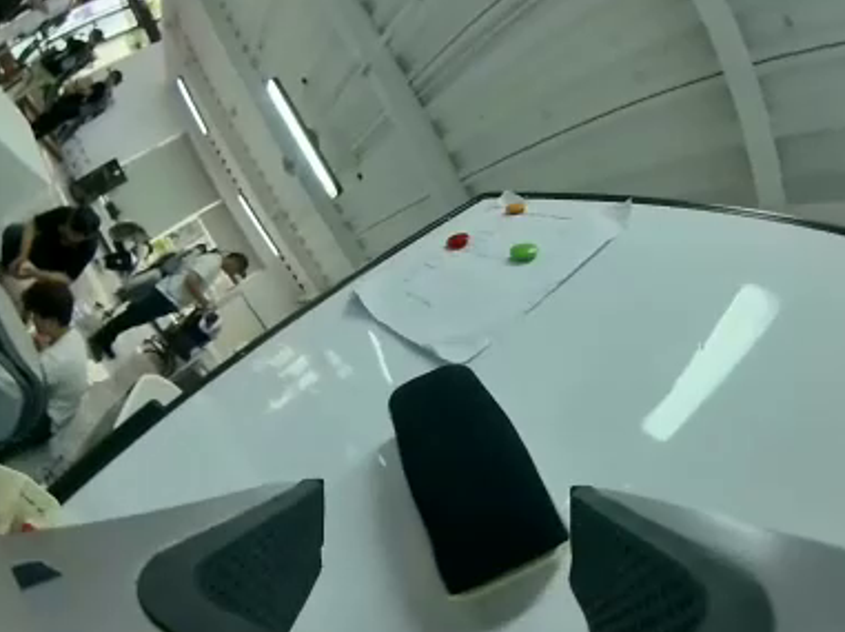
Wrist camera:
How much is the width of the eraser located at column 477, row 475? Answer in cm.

About 5.3 centimeters

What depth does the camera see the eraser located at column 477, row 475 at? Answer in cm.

About 12.9 centimeters

